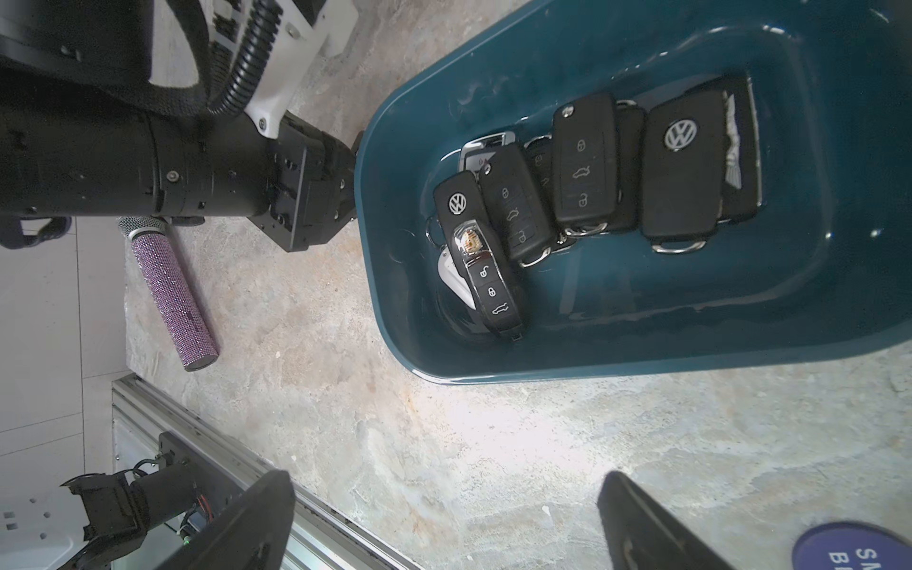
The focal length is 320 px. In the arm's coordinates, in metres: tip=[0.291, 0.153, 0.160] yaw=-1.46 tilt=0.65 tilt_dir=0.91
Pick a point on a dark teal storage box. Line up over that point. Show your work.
Dark teal storage box: at (796, 288)
Going straight down, the gripper lands at: (546, 369)
Gap right in the image ~ 0.121 m
Gap up in the image ~ 0.054 m
Image right, in the arm's axes = (cos(yaw), sin(yaw)) = (cos(-1.46), sin(-1.46)) = (0.111, -0.994)
Image up, in the arm's axes = (-sin(yaw), cos(yaw)) = (0.994, 0.111)
Move = gap right * image right + gap up * image up = 0.121 * (0.111, -0.994) + 0.054 * (0.994, 0.111) = (0.067, -0.114) m
Target = tip + move = (0.291, 0.153) + (0.067, -0.114) = (0.358, 0.039) m
Length of the move = sqrt(0.067**2 + (-0.114)**2) = 0.132 m
Lined up before the move (within 0.02 m)? 0.132 >= 0.02, so no
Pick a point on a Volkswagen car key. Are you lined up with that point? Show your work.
Volkswagen car key: at (584, 161)
Going straight down, the gripper lands at: (546, 369)
Gap right in the image ~ 0.025 m
Gap up in the image ~ 0.119 m
Image right, in the arm's axes = (cos(yaw), sin(yaw)) = (cos(-1.46), sin(-1.46)) = (0.111, -0.994)
Image up, in the arm's axes = (-sin(yaw), cos(yaw)) = (0.994, 0.111)
Move = gap right * image right + gap up * image up = 0.025 * (0.111, -0.994) + 0.119 * (0.994, 0.111) = (0.121, -0.012) m
Target = tip + move = (0.291, 0.153) + (0.121, -0.012) = (0.412, 0.141) m
Length of the move = sqrt(0.121**2 + (-0.012)**2) = 0.122 m
Lined up (within 0.02 m)? 0.122 >= 0.02, so no
